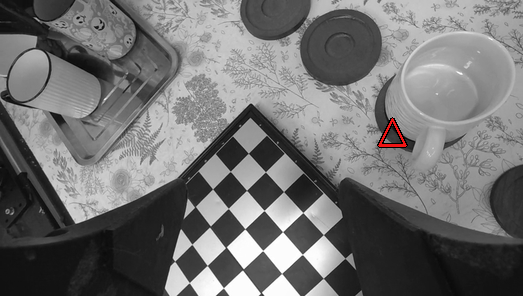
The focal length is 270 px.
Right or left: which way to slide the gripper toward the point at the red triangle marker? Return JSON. {"result": "right"}
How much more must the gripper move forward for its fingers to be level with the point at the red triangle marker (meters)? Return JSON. {"result_m": 0.149}
